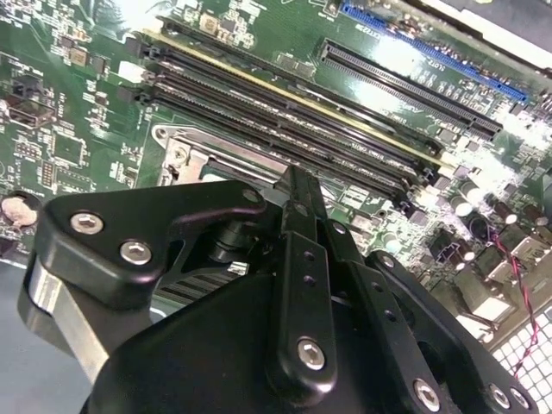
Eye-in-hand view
Please tell me the depth of point (303, 18) as seen from the camera.
(A) 0.069 meters
(B) 0.147 meters
(B) 0.147 meters
Would point (255, 196) be more than 0.074 meters from the camera in this shot?
(A) Yes
(B) No
(A) Yes
what is distance of point (501, 41) to the camera
(A) 0.147 meters
(B) 0.085 meters
(B) 0.085 meters
Of point (244, 363) and point (508, 138), which one is farther from the camera?
(A) point (508, 138)
(B) point (244, 363)
(A) point (508, 138)
